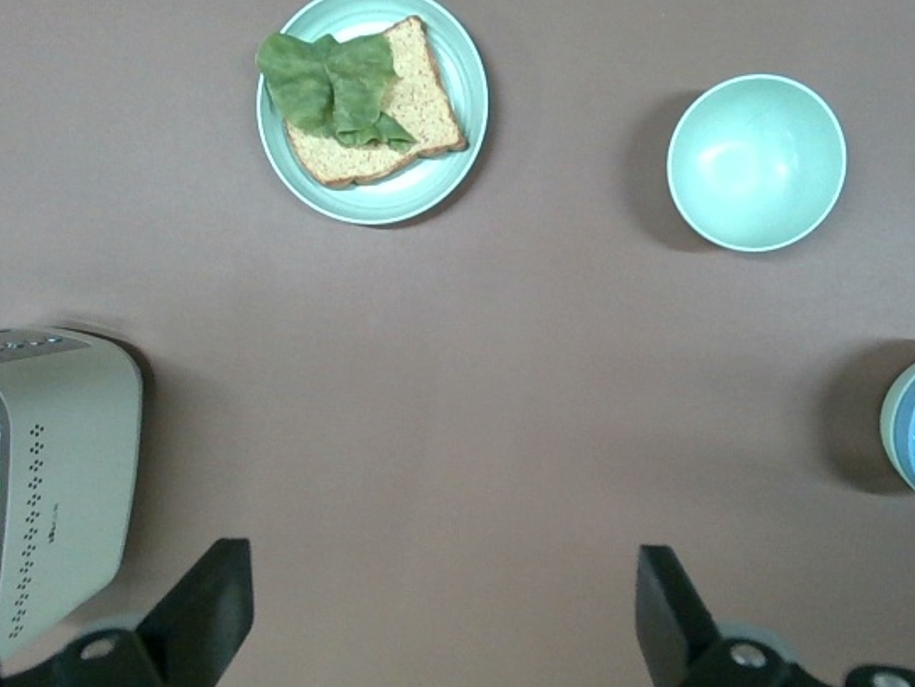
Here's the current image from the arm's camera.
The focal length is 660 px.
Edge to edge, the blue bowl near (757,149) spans 13.1 cm.
